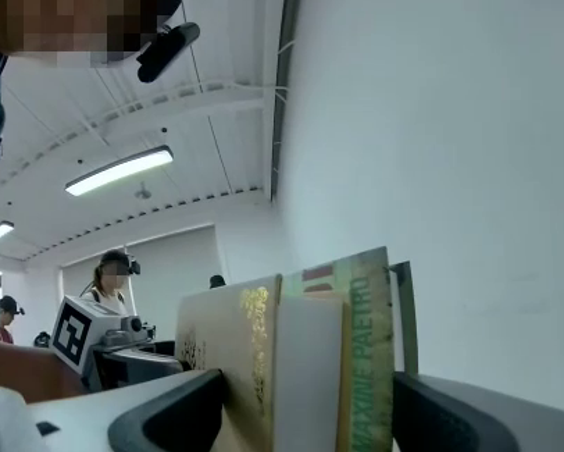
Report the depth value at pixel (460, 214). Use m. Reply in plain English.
The depth is 0.38 m.
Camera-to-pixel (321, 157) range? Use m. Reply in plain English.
I'd say 1.25 m.
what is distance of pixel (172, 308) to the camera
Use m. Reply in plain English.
Pixel (172, 308) sits about 3.18 m away.
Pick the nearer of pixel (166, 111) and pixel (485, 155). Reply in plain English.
Pretty sure it's pixel (485, 155).
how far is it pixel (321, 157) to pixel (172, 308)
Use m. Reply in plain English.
I get 3.30 m.
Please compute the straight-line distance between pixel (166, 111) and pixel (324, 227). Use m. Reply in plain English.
They're about 1.65 m apart.
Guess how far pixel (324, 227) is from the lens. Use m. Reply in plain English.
It's 1.41 m away.
